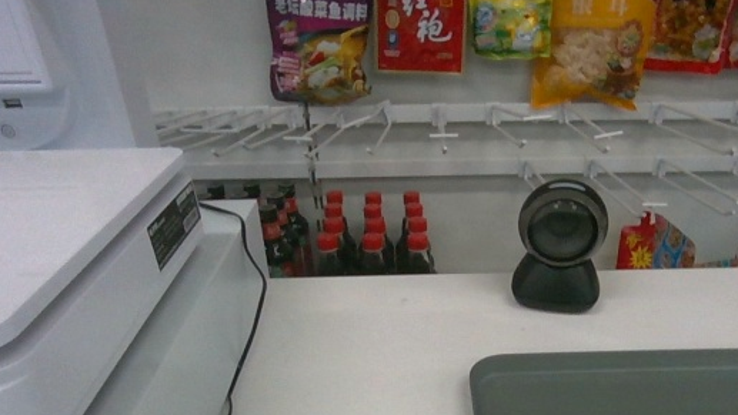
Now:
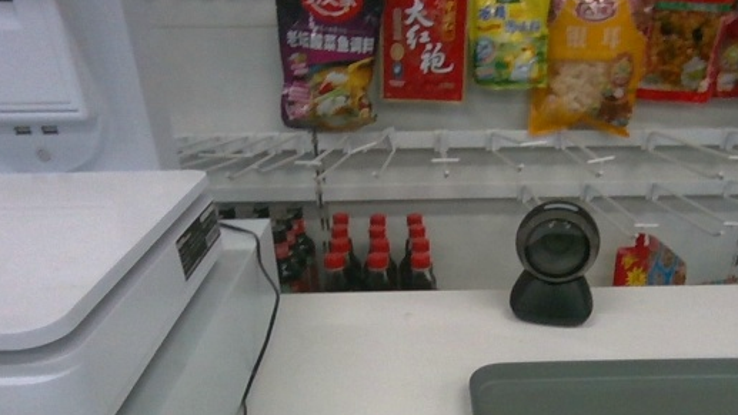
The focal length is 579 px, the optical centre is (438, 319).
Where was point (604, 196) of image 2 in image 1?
[609, 172]
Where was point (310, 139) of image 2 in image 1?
[301, 112]
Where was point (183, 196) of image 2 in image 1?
[155, 177]
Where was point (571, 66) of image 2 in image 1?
[576, 34]
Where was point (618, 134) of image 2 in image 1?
[625, 107]
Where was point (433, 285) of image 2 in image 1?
[431, 268]
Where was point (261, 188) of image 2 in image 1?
[251, 165]
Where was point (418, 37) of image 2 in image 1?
[415, 3]
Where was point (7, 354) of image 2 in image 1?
out of view
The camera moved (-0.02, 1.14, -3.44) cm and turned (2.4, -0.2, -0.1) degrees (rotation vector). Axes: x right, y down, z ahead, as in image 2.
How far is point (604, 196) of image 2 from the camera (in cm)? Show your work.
Same point in image 1: (609, 172)
Lens distortion: small
Corrected for the turn = (609, 172) rotated by (-2.4, 0.2, 0.1) degrees = (610, 198)
Disparity in x = 610 − 604 = 6 px, too small to triangulate
Depth ≈ 111.4 cm
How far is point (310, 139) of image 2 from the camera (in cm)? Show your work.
Same point in image 1: (301, 112)
Lens distortion: small
Corrected for the turn = (301, 112) rotated by (-2.4, 0.2, 0.1) degrees = (305, 139)
Disparity in x = 305 − 310 = -5 px, too small to triangulate
Depth ≈ 101.3 cm
